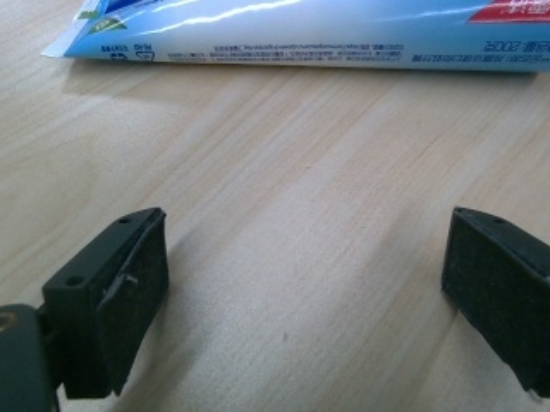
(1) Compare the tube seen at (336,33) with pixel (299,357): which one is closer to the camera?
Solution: pixel (299,357)
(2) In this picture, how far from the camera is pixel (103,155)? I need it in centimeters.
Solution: 12.3
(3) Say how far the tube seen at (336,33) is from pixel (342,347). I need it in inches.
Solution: 4.0
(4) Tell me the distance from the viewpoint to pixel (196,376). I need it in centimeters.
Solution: 9.0
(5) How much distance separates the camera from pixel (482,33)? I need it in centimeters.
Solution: 12.4
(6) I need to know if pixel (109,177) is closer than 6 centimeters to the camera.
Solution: No.
